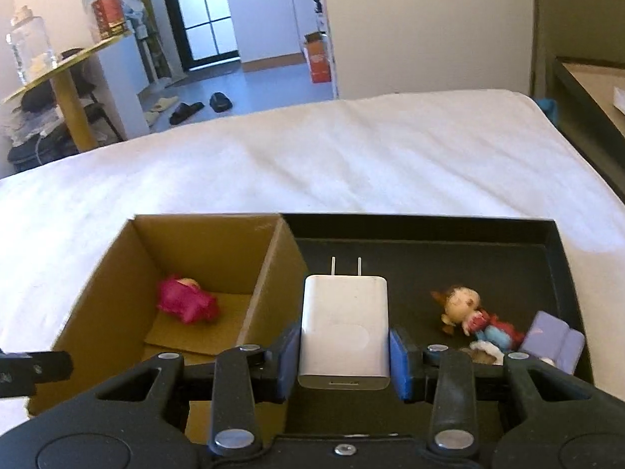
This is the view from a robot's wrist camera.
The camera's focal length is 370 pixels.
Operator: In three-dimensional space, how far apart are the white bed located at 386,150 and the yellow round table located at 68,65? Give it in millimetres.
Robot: 860 mm
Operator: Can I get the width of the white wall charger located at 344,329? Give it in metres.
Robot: 0.030 m
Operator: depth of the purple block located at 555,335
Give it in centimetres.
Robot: 23.7 cm
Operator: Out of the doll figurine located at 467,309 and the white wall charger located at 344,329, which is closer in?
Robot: the white wall charger
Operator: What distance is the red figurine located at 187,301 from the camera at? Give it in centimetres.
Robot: 30.2 cm
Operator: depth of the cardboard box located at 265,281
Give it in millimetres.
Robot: 232 mm
